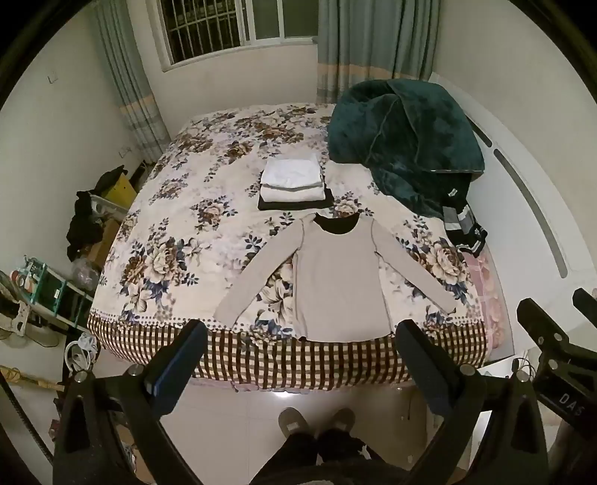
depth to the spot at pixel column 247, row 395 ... 97 cm.
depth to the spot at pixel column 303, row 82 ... 138 cm.
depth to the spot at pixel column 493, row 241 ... 51 cm.
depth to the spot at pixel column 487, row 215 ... 55 cm.
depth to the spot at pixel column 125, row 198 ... 146 cm.
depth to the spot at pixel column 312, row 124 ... 120 cm.
